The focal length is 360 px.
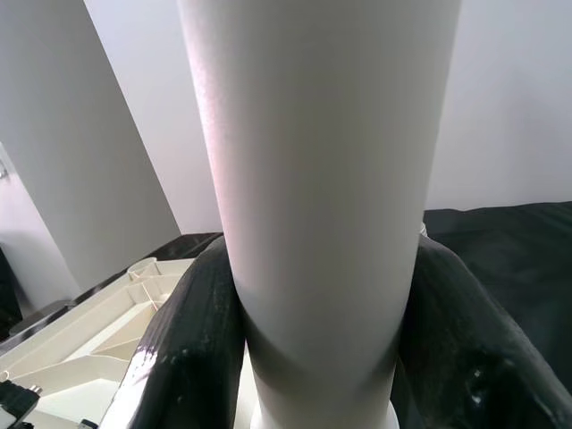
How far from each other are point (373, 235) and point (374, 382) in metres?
0.033

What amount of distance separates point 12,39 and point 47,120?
0.601 feet

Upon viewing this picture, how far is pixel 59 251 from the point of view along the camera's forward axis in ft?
2.884

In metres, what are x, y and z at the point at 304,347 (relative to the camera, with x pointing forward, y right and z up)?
(0.064, 0.004, -0.025)

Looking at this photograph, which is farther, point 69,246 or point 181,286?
point 69,246

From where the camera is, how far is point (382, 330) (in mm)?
65

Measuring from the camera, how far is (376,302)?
6.2 cm

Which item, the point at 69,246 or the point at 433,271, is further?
the point at 69,246

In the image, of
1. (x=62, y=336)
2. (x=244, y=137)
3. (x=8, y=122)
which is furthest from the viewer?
(x=8, y=122)

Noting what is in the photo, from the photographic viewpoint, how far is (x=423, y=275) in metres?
0.066

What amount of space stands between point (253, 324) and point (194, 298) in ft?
0.044

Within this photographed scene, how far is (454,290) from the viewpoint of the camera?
0.060 m

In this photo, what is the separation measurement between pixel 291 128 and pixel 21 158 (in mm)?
997

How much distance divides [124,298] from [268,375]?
55.2 centimetres

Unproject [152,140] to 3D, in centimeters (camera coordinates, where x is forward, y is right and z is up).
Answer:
(85.0, -31.6, 16.6)

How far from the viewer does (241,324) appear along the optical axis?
6.9 cm

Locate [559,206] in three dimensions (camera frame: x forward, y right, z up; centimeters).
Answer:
(48.3, 37.7, 0.6)

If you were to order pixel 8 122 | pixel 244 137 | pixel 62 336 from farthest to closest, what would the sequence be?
pixel 8 122, pixel 62 336, pixel 244 137

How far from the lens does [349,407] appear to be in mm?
71

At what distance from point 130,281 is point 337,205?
23.79 inches

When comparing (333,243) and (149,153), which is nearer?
(333,243)

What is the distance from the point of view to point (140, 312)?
50.4 cm

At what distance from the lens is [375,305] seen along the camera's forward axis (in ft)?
0.203
